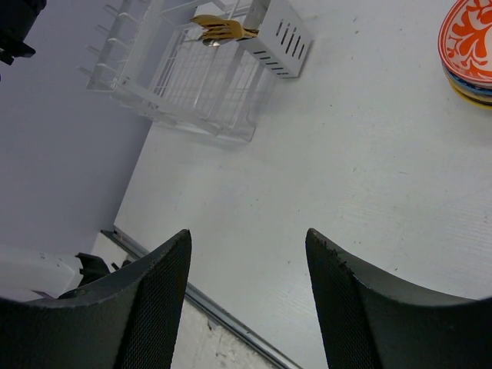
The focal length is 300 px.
Say whether the top bowl at [465, 38] is left of the gripper.
=> no
The blue bowl at [477, 90] is to the right of the end effector, true?
=> yes
Tell me how much farther the gripper must advance to line up with the blue bowl at [477, 90]. Use metres. Just the number.
=> 0.146
How far does the hand need to go straight ahead to be even with the top bowl at [465, 38]? Use metres. Just the number.
=> 0.205
